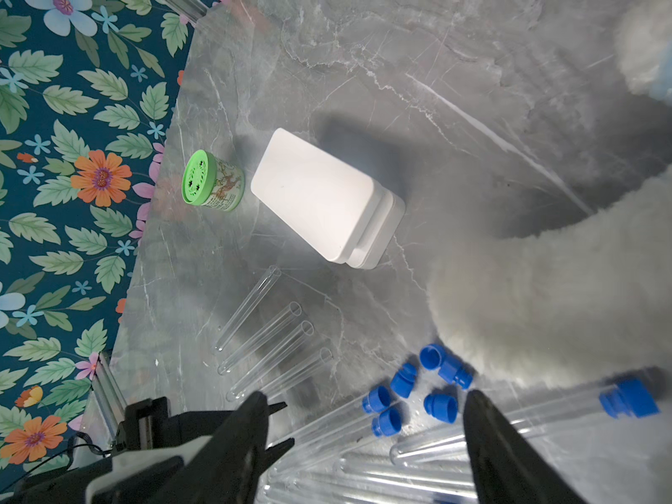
**Question:** Current distance from fingertips to the green-lidded jar in cm?
**Answer:** Approximately 34.0 cm

**Question:** How far past the fingertips, in the pointing direction, is the white rounded-corner plastic box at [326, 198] in cm?
**Answer:** Approximately 15.0 cm

**Question:** Follow the gripper's pointing line: does it get within 1.5 cm of the white rounded-corner plastic box?
**Answer:** No

**Question:** Let me know the depth of the blue stopper at [401, 385]. Give it in cm.
**Answer:** Approximately 20.8 cm

**Question:** If the jaws kept going straight ahead, would they pass within 4 cm of the blue stopper at [401, 385]?
**Answer:** No

